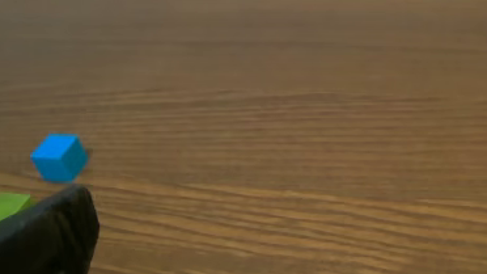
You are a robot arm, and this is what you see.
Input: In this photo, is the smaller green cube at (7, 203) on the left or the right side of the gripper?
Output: left
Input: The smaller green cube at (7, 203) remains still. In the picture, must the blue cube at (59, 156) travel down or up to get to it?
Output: down
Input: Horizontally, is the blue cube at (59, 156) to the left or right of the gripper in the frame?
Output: left
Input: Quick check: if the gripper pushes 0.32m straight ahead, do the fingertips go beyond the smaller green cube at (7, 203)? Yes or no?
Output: yes
